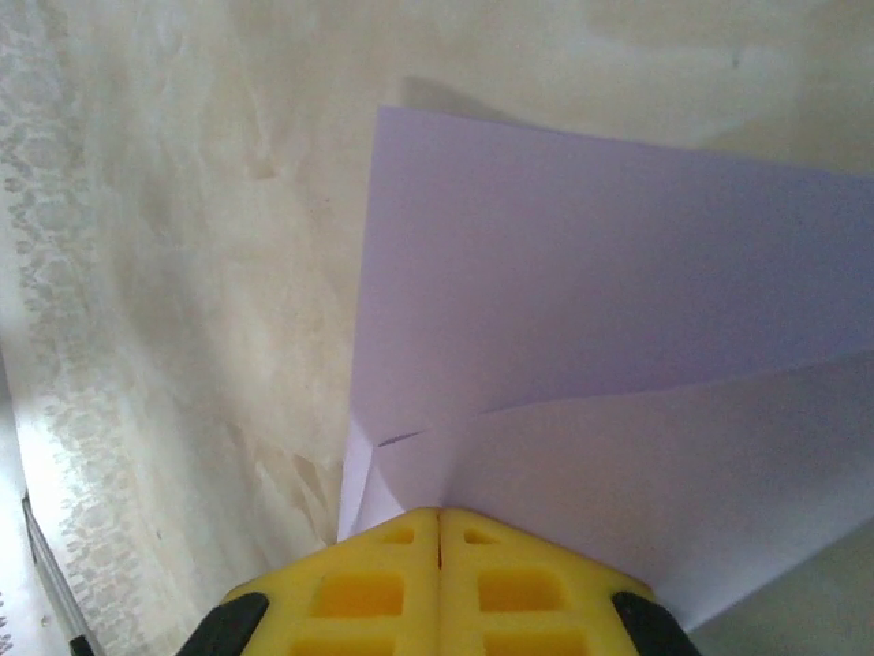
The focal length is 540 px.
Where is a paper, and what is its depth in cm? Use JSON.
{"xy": [544, 265], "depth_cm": 7.0}
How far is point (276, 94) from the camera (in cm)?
10.9
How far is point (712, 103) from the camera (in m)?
0.06
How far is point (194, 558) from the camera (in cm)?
20.0
